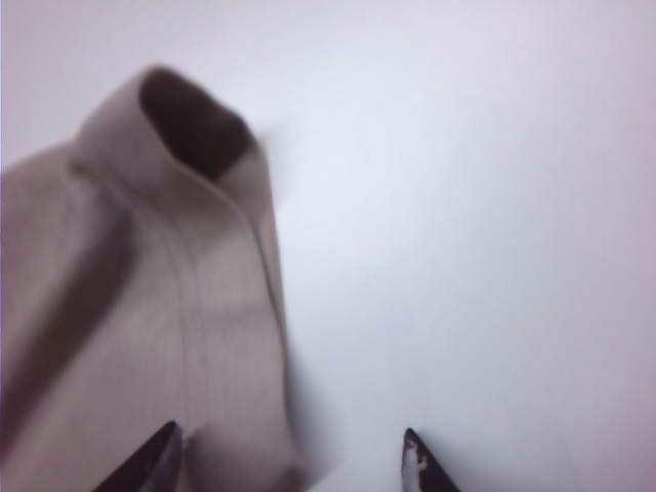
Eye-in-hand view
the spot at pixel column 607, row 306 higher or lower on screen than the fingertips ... higher
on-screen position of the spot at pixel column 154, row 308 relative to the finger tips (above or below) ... above
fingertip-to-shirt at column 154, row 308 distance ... 5 centimeters
